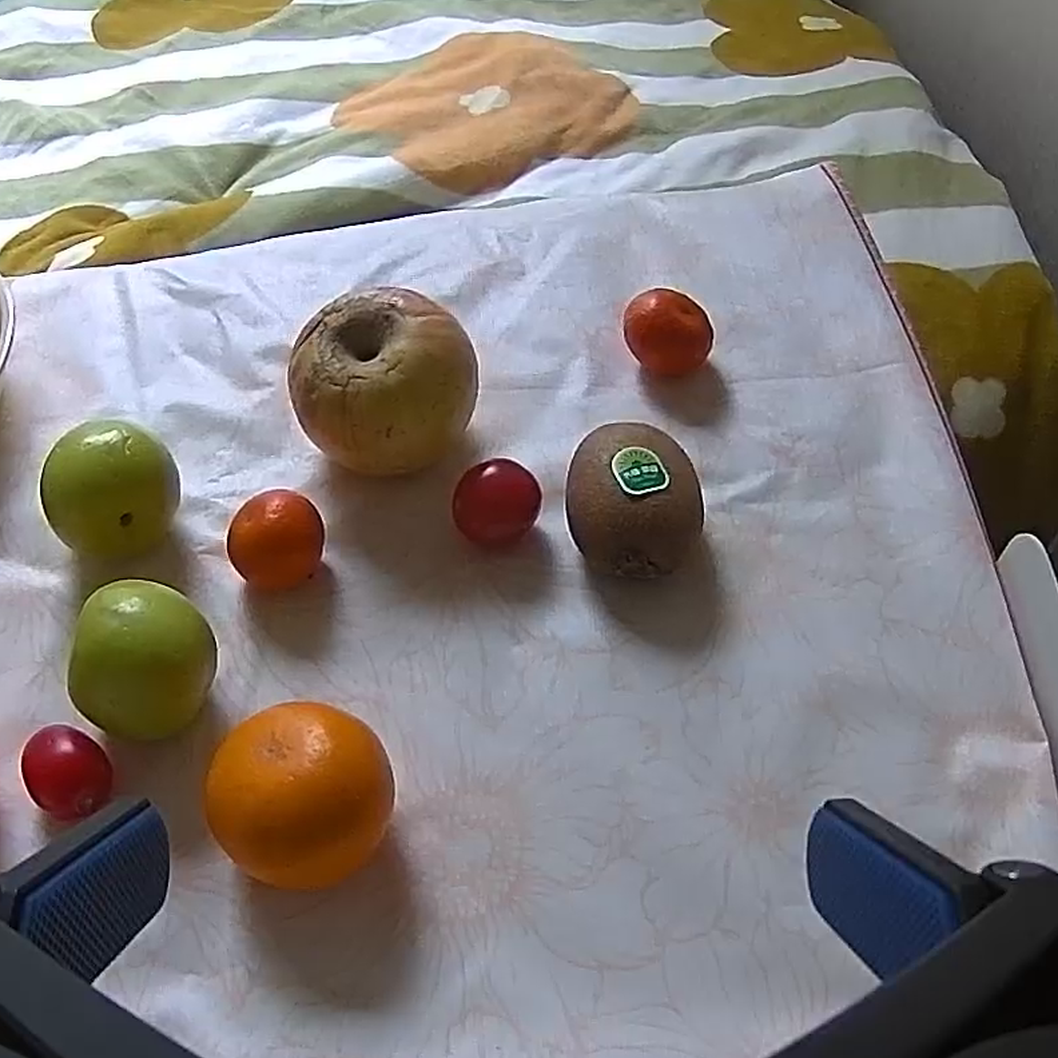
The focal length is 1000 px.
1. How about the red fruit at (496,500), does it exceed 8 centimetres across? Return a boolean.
false
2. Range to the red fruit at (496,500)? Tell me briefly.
About 36 centimetres.
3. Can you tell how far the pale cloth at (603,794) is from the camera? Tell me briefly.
About 32 centimetres from the camera.
